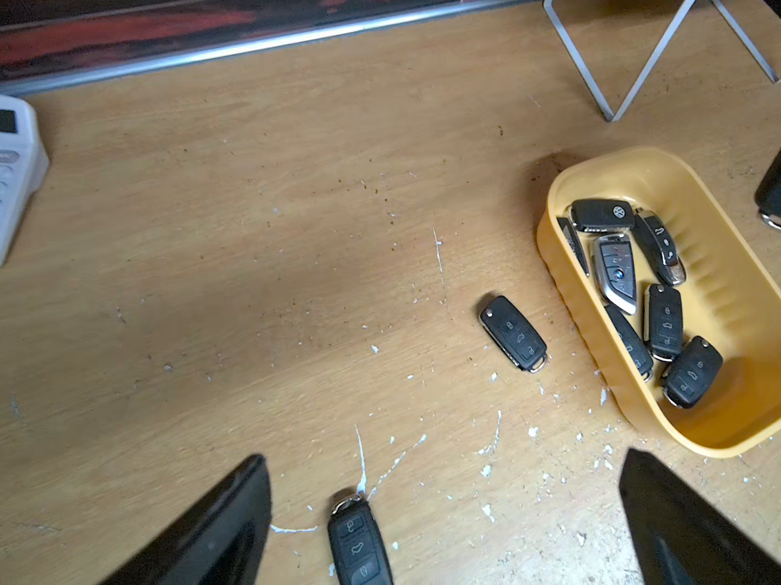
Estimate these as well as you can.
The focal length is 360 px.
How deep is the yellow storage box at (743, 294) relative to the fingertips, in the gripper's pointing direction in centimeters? 22
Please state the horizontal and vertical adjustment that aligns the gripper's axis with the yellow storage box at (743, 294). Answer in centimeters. 28 right, 9 down
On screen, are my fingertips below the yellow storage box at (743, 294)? yes
